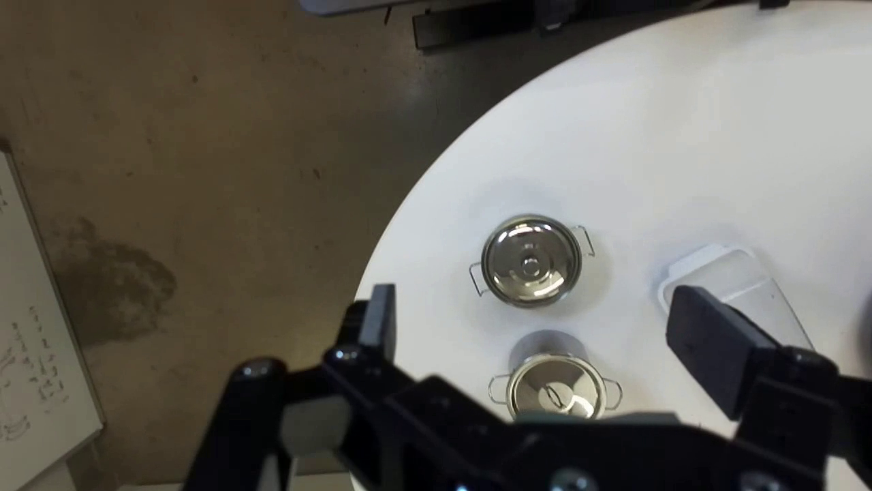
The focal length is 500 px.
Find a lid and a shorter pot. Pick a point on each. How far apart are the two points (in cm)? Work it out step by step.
Lid: at (531, 254), depth ≈ 47.8 cm
Shorter pot: at (555, 384), depth ≈ 48.1 cm
Gap in the image plane ≈ 12.7 cm
Depth gap = 48.1 - 47.8 = 0.3 cm
Distance = sqrt(gap in the image plane^2 + depth gap^2) = sqrt(12.7^2 + 0.3^2) = 12.7 cm
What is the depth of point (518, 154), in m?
0.509
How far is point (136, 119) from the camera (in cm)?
149.0
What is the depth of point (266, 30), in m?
1.371
